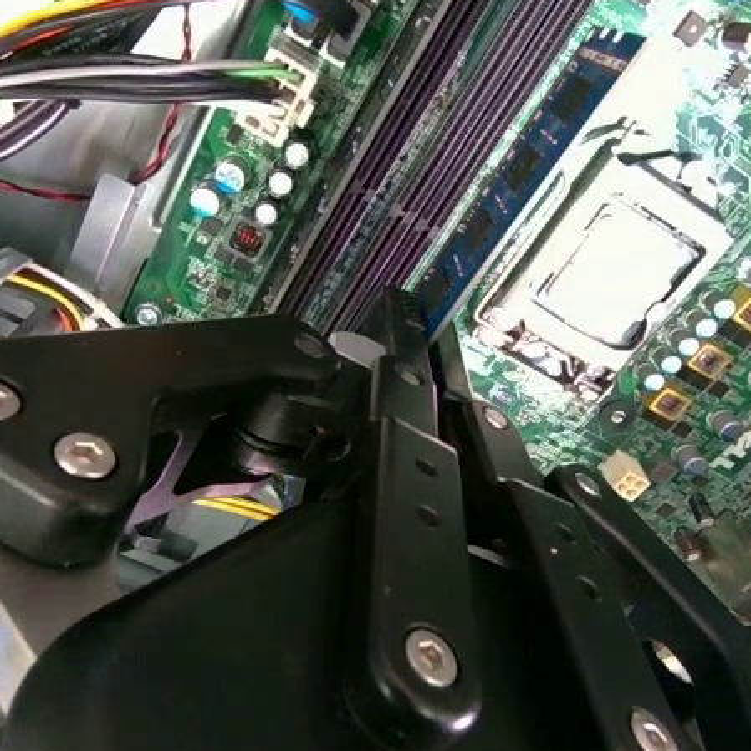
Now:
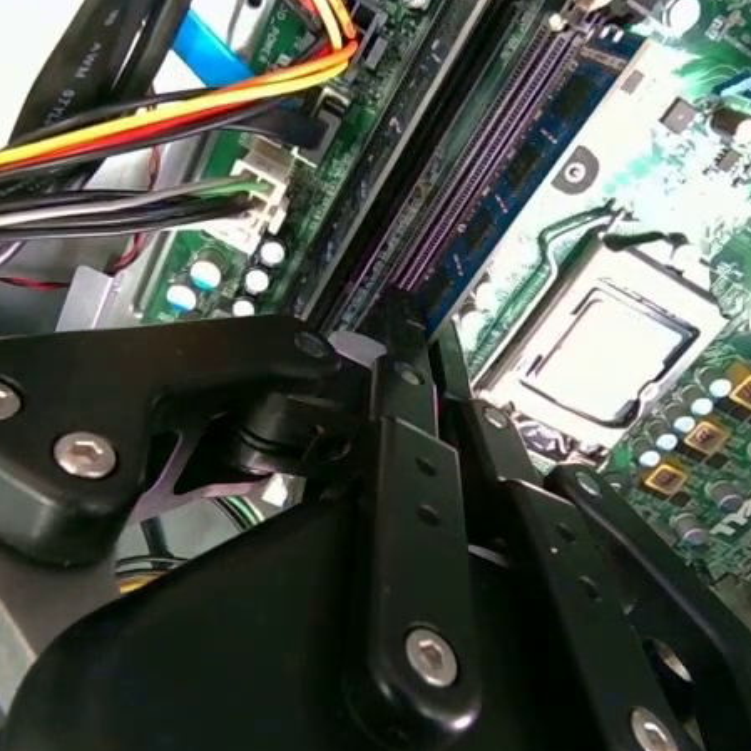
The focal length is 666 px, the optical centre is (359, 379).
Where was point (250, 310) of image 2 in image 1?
[272, 217]
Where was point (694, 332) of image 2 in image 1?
[701, 251]
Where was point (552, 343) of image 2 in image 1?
[564, 259]
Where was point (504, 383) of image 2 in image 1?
[515, 301]
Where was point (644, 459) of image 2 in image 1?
[649, 382]
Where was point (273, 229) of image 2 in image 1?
[301, 124]
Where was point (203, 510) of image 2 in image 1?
hidden
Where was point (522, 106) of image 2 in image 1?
[542, 12]
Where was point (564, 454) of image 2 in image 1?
[571, 377]
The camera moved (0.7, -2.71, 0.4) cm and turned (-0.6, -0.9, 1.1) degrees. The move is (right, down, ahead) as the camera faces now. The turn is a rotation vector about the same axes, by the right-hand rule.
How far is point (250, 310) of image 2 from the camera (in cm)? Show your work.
In image 1: (272, 217)
Lens distortion: small
Without the rotation = (272, 217) rotated by (0.6, 0.9, -1.1) degrees = (279, 212)
Shift in y = 212 − 310 = -98 px
Pixels from centre = 212 − 379 = -167 px
Depth = (focal length × move down − pixels from centre × move ahead) / shift = (666 × (-2.71) − (-167) × 0.4) / (-98) = (-1804.86 − (-66.8)) / (-98) = -1738.06 / (-98) = 17.7 cm
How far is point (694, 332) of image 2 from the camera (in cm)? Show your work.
In image 1: (701, 251)
Lens distortion: small
Without the rotation = (701, 251) rotated by (0.6, 0.9, -1.1) degrees = (712, 236)
Shift in y = 236 − 332 = -96 px
Pixels from centre = 236 − 379 = -143 px
Depth = (focal length × move down − pixels from centre × move ahead) / shift = (666 × (-2.71) − (-143) × 0.4) / (-96) = (-1804.86 − (-57.2)) / (-96) = -1747.66 / (-96) = 18.2 cm
